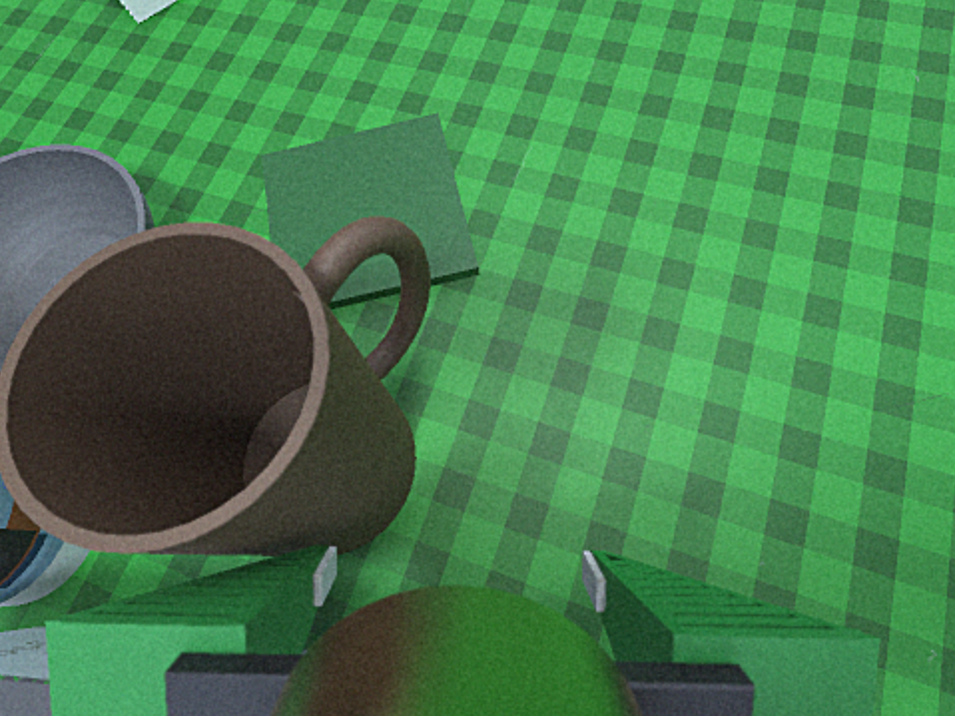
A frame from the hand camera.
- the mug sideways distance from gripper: Left: 8.3 centimeters
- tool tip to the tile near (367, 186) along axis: 11.2 centimeters
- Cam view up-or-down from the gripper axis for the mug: Up
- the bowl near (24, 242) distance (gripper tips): 25.1 centimeters
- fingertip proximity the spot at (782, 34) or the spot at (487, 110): The spot at (487, 110)
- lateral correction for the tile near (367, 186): Left
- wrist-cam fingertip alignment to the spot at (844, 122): Right: 17.2 centimeters, up: 15.2 centimeters
